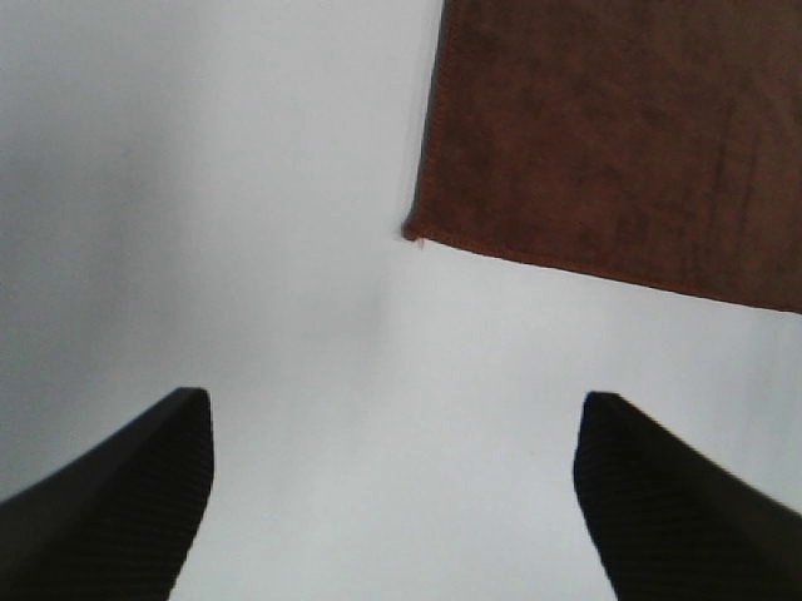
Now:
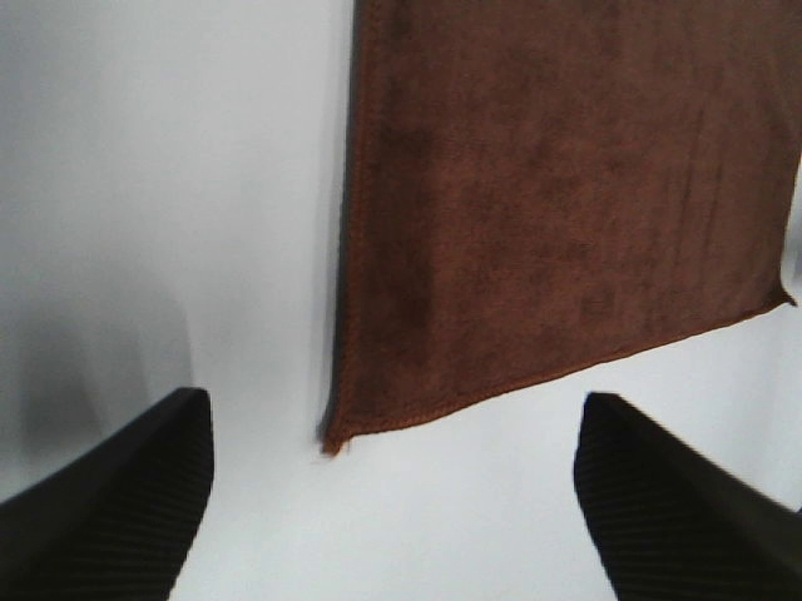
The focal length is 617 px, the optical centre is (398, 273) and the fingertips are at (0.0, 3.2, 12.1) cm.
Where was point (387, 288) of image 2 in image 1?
[459, 139]
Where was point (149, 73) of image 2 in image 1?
out of view
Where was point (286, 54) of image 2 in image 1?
out of view
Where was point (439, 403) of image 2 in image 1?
[491, 246]
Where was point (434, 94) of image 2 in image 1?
[503, 13]
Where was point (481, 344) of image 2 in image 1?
[528, 215]
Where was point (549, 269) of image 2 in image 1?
[589, 179]
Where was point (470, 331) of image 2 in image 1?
[519, 200]
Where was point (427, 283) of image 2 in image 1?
[489, 147]
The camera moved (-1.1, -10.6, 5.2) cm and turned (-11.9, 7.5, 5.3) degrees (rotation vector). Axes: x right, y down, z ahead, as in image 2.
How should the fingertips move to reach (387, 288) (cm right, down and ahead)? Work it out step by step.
Same point in image 1: (459, 139)
Lens distortion: small
Corrected for the turn = (459, 139) rotated by (11.9, -7.5, -5.3) degrees = (360, -5)
Parallax in y = -5 - 288 = -293 px
Pixels from centre = -5 - 273 = -278 px
Depth = (focal length * move down - pixels from centre * move ahead) / parallax = (617 * (-10.6) - (-278) * 5.2) / (-293) = (-6540.2 - (-1445.6)) / (-293) = -5094.6 / (-293) = 17.4 cm
Right of the camera = (x - centre x) * depth / focal length = (387 - 398) * 17.4 / 617 = -0.3 cm
Down from the camera = (y - centre y) * depth / focal length = (288 - 273) * 17.4 / 617 = 0.4 cm
Offset = (right, down, depth) - fingertips = (-0.3, 0.4, 17.4) - (0.0, 3.2, 12.1) = (-0.3, -2.8, 5.3) cm
Between the fingers? no
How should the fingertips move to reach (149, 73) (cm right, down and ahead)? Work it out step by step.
Same point in image 1: out of view, so can't triangulate
Depth ≈ 12.3 cm
Right of the camera = (x - centre x) * depth / focal length = (149 - 398) * 12.3 / 617 = -5.0 cm
Down from the camera = (y - centre y) * depth / focal length = (73 - 273) * 12.3 / 617 = -4.0 cm
Offset = (right, down, depth) - fingertips = (-5.0, -4.0, 12.3) - (0.0, 3.2, 12.1) = (-5.0, -7.2, 0.2) cm
Between the fingers? no
